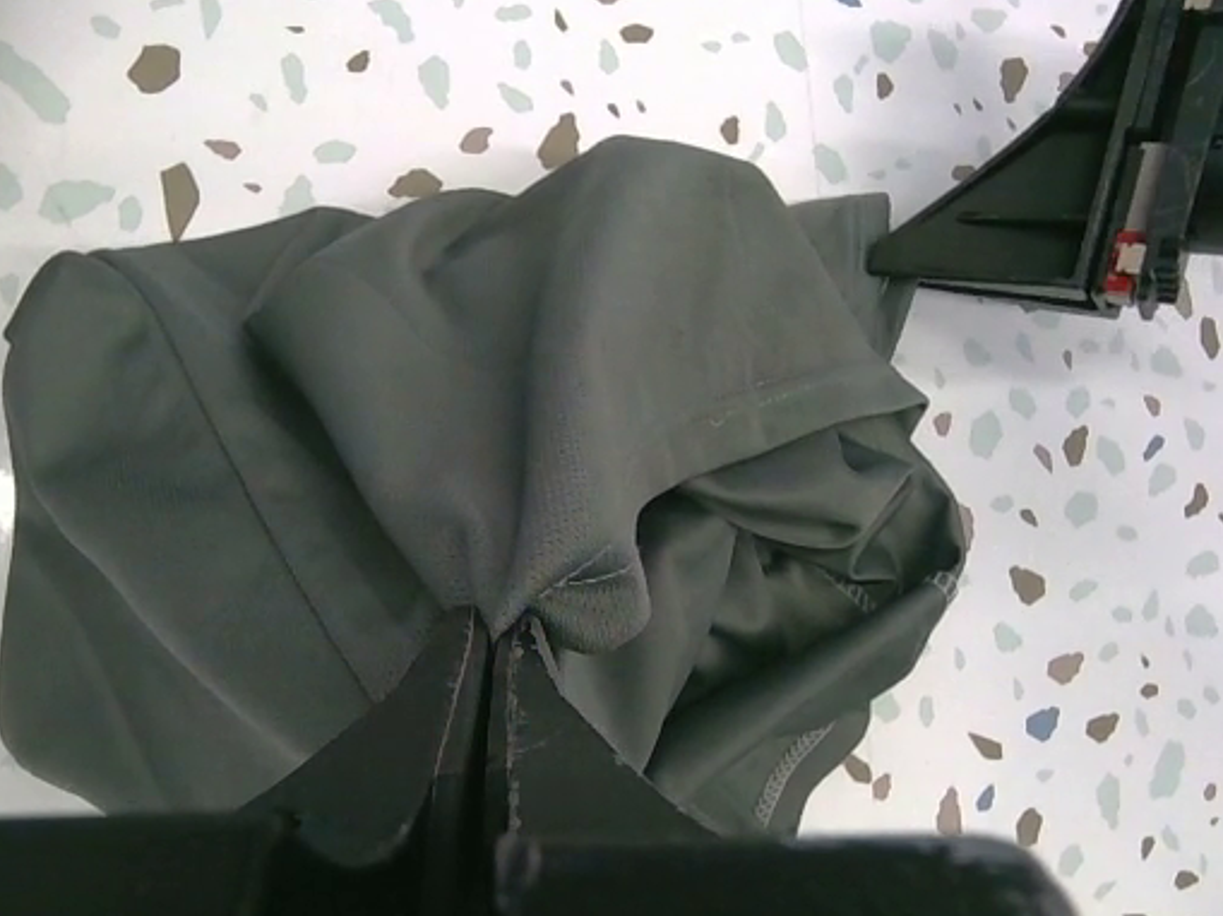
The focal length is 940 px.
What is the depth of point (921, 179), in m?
0.40
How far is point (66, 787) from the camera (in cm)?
25.9
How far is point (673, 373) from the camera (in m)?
0.26
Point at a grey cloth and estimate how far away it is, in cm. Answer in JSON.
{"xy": [320, 479], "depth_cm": 24.4}
